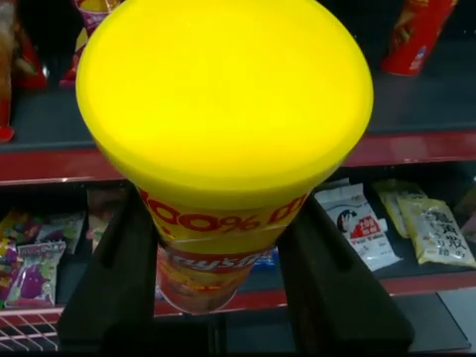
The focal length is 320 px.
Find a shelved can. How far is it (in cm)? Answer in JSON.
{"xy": [424, 14], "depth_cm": 47.9}
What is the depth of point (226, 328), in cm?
103.7
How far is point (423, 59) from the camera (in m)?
0.524
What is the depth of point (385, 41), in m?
0.631
